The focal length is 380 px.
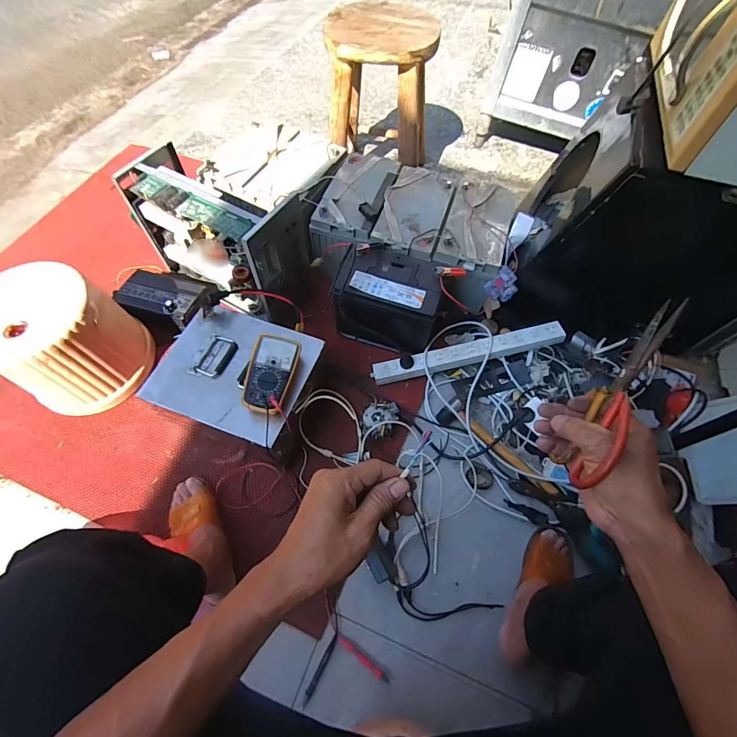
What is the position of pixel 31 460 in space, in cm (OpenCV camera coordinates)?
(-77.6, 21.1, 86.8)

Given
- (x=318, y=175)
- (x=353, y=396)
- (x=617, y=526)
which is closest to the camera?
(x=617, y=526)

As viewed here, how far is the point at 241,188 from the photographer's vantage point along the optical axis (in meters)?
1.038

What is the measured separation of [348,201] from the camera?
100.6 cm

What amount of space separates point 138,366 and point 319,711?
2.698 ft

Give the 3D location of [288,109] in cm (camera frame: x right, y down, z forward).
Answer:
(-33.9, -110.0, 160.3)

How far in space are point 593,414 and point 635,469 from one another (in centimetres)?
7.8

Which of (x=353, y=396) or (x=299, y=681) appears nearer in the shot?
(x=299, y=681)

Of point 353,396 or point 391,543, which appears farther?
point 353,396

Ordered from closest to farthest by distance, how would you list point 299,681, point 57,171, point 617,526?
point 617,526
point 299,681
point 57,171

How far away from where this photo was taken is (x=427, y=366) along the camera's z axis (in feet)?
3.139

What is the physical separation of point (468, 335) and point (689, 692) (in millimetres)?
822

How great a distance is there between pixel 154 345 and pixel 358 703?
0.922 m

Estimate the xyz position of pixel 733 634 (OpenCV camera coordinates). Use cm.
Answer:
(27.6, 20.1, 28.5)

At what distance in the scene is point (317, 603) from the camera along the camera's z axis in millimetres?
747

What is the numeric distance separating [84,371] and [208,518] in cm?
42.3

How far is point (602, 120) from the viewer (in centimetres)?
100.1

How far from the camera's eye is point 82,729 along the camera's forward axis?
0.255 m

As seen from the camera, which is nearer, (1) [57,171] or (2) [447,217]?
(2) [447,217]

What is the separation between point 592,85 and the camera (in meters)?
1.255

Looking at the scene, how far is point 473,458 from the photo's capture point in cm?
89.6

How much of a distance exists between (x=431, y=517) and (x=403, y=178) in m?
0.898

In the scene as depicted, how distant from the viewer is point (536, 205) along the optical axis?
3.714 feet
